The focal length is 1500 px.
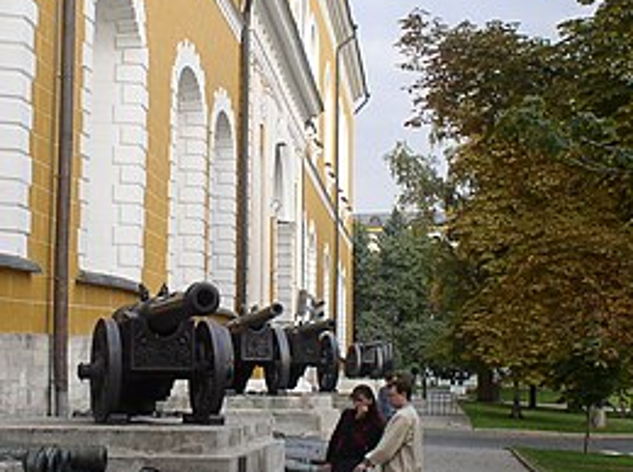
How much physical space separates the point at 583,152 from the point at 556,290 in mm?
14519

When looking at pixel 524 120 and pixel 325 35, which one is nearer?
pixel 524 120

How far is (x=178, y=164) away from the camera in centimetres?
2122

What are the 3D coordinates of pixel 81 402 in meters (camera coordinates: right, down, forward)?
(-2.23, 1.58, 14.17)

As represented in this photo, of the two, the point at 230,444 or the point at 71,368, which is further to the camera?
the point at 71,368

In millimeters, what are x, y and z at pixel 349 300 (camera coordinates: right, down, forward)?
(1402, 2782, 65100)

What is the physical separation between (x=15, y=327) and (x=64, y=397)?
43.1 inches

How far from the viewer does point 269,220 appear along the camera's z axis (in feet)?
99.3

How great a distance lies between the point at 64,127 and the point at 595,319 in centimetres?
1341

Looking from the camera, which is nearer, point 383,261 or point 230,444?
point 230,444

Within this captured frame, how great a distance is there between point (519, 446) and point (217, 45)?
13689 millimetres

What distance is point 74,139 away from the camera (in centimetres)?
1357

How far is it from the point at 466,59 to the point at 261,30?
4285 mm

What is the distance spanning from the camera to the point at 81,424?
9888 millimetres

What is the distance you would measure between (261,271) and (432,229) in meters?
20.9

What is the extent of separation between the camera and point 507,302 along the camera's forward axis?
2601cm

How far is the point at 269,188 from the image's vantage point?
30.0 meters

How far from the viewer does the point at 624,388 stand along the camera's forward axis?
108 feet

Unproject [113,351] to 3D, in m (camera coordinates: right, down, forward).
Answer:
(-1.38, 0.78, 10.13)

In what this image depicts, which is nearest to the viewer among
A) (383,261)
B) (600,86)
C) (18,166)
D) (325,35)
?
(18,166)

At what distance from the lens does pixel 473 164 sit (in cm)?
2713

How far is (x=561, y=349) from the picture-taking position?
25820 millimetres

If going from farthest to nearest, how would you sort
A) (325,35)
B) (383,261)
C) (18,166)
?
(383,261), (325,35), (18,166)
